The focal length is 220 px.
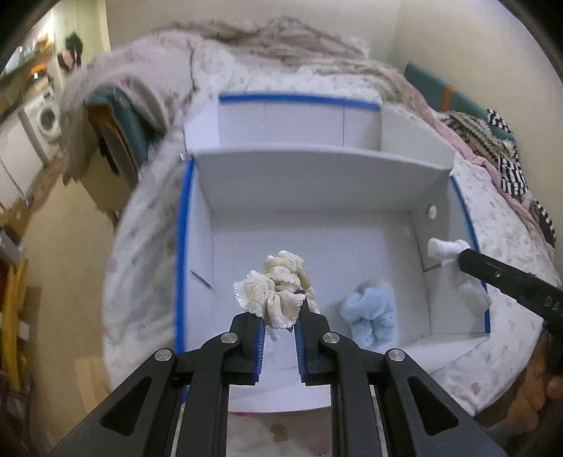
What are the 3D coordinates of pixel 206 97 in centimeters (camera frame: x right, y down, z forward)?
(-20.3, -39.4, 48.7)

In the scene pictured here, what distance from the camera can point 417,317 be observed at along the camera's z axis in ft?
0.873

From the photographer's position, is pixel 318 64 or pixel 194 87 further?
pixel 318 64

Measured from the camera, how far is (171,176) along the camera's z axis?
38.5 centimetres

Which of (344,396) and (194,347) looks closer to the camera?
(344,396)

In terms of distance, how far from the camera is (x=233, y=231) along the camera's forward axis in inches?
11.64

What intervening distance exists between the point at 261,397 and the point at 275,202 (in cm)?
23.0

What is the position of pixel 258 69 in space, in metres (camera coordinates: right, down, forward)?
(-0.107, -0.875, 0.862)

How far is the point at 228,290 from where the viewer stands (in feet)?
0.874

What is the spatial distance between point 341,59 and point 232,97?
2.876 feet

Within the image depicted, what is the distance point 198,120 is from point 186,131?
4.9cm

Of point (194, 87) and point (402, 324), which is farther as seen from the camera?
point (194, 87)

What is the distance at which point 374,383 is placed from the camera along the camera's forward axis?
0.064m

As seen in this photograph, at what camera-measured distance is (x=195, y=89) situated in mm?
508

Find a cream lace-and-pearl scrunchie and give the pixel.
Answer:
(278, 285)

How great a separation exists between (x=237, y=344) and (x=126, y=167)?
531 mm

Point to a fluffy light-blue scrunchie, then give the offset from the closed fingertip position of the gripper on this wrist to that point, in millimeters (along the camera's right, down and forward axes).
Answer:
(371, 313), offset (104, 48, 86)

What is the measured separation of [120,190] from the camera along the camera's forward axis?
690 mm

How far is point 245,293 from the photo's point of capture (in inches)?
4.35
